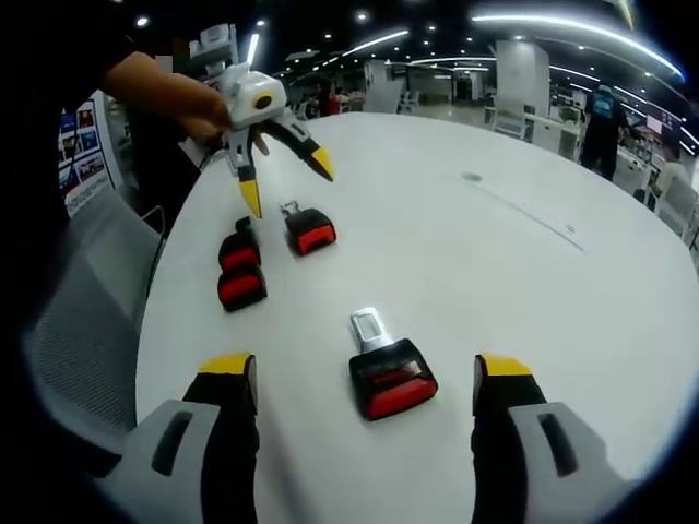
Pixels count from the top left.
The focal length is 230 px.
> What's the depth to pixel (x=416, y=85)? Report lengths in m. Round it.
It's 4.06 meters away.
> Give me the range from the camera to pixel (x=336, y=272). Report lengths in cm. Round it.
25 centimeters.
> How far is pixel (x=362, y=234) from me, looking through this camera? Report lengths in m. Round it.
The depth is 0.30 meters.
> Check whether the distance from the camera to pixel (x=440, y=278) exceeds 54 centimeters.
No.
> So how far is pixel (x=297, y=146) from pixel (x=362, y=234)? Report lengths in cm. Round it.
It's about 15 centimeters.
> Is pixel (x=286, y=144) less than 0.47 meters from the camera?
Yes.
